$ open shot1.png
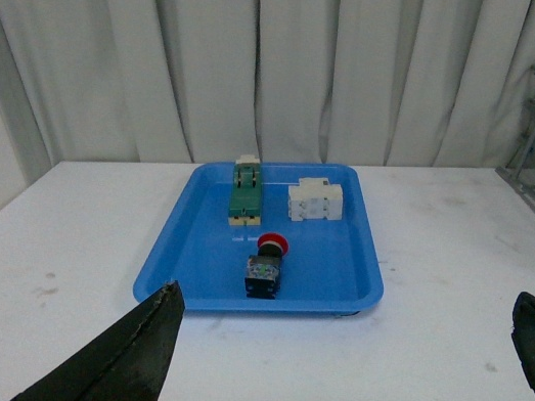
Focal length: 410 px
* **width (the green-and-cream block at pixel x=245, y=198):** 43 mm
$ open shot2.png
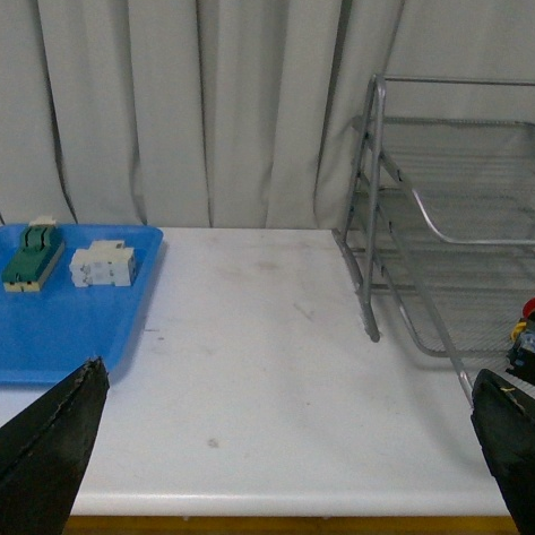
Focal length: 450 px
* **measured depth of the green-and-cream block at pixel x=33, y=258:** 604 mm
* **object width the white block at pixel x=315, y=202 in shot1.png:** 77 mm
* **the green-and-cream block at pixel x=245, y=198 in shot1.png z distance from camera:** 600 mm
